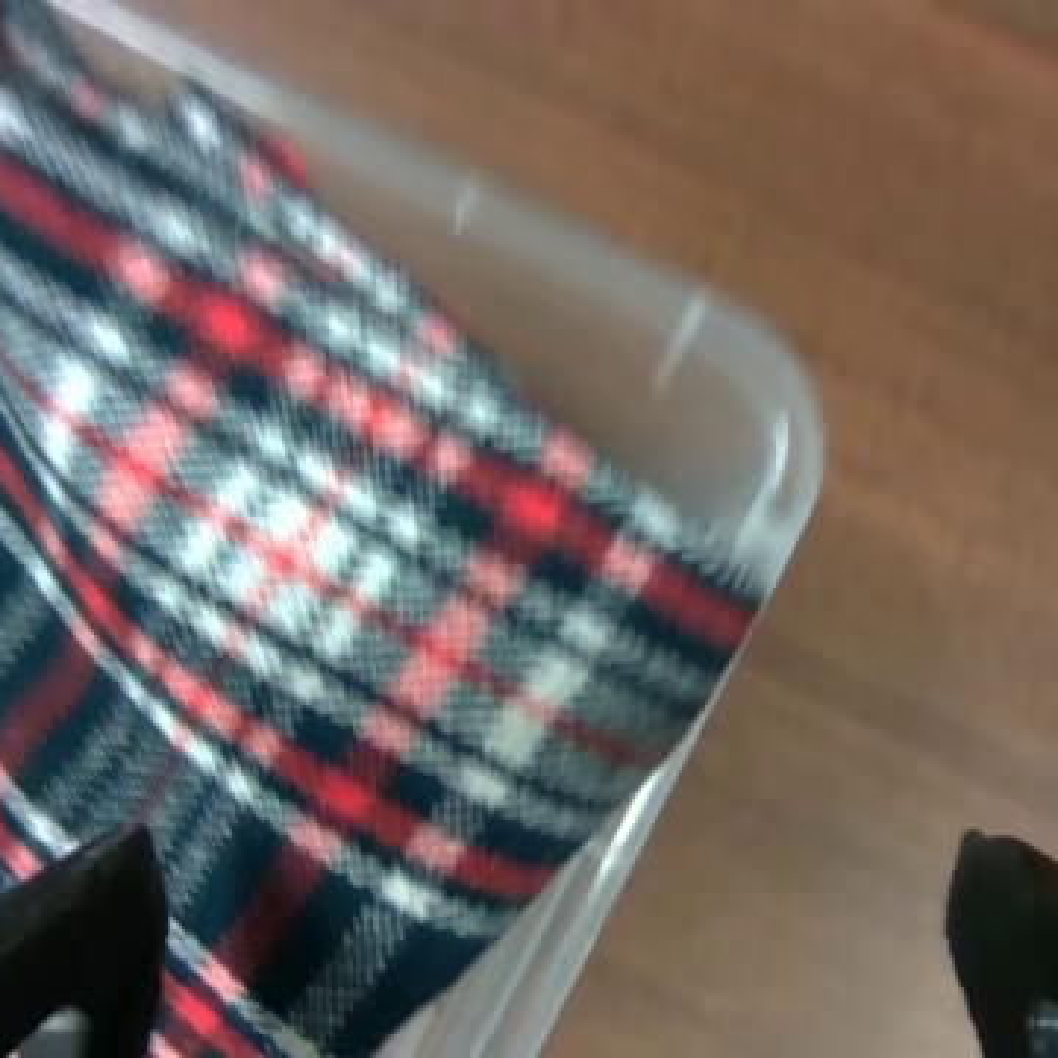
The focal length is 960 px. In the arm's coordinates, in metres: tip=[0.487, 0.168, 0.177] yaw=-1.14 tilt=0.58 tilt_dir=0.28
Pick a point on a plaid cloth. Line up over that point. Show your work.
Plaid cloth: pixel (186, 383)
Going straight down, the gripper lands at: (538, 786)
Gap right in the picture ≈ -0.065 m
Gap up in the picture ≈ 0.071 m
Picture right, in the arm's axes = (cos(yaw), sin(yaw)) = (cos(-1.14), sin(-1.14)) = (0.418, -0.909)
Picture up, in the arm's axes = (-sin(yaw), cos(yaw)) = (0.909, 0.418)
Move = gap right × picture right + gap up × picture up = -0.065 × (0.418, -0.909) + 0.071 × (0.909, 0.418) = (0.037, 0.089) m
Goal = tip + move = (0.487, 0.168) + (0.037, 0.089) = (0.524, 0.257) m
Distance to move = √(0.037² + 0.089²) = 0.096 m
Lined up already (within 0.02 m)? 0.096 ≥ 0.02, so no
